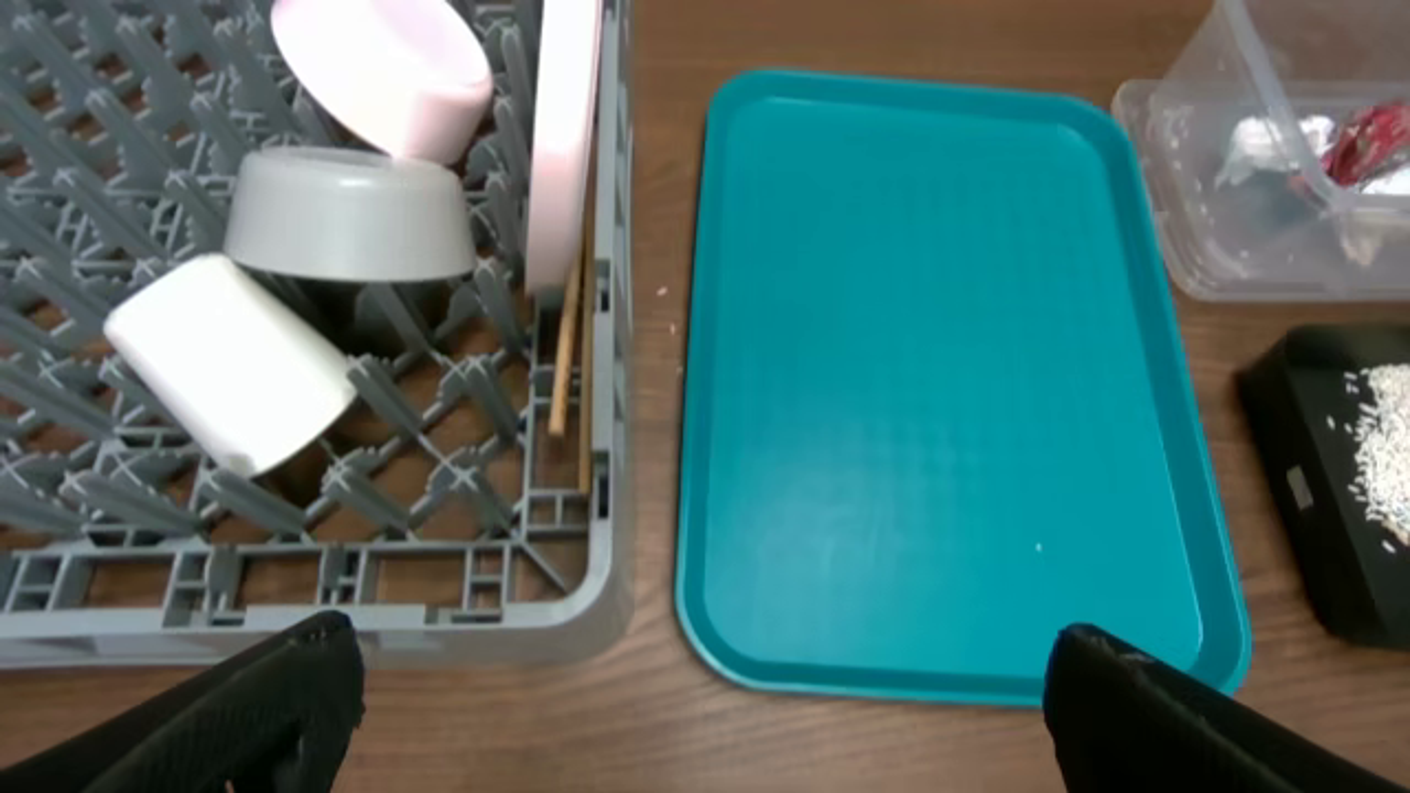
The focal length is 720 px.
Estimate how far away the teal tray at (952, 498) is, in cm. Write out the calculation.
Real size ≈ 30.3 cm
Edges: (688, 377), (1194, 404)
Size in the image = √((1194 − 688)² + (404 − 377)²) = 507 px
Distance from the camera = focal length × real size / size in the image = 720 × 30.3 / 507 = 43.0 cm
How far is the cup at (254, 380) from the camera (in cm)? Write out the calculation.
Real size ≈ 8.8 cm
Edges: (162, 281), (310, 441)
Size in the image = √((310 − 162)² + (441 − 281)²) = 218 px
Distance from the camera = focal length × real size / size in the image = 720 × 8.8 / 218 = 29.1 cm
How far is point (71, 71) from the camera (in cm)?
45.2
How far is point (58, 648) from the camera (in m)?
0.277
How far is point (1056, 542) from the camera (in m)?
0.398
